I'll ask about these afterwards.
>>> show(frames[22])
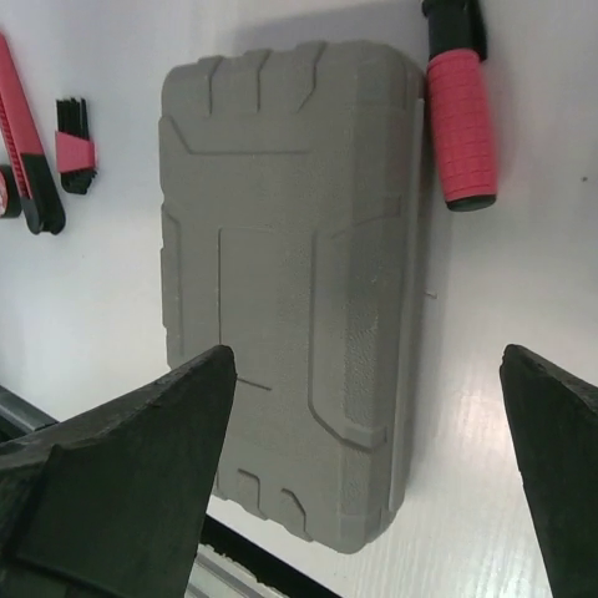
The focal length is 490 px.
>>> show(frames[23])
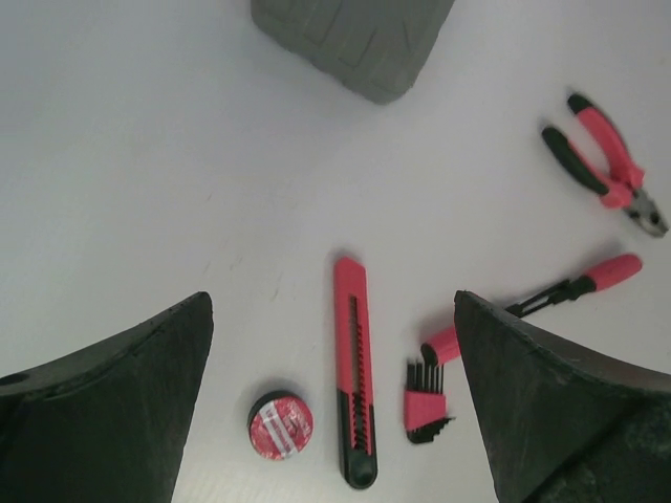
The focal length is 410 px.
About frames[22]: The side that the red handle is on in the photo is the right.
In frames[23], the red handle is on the right.
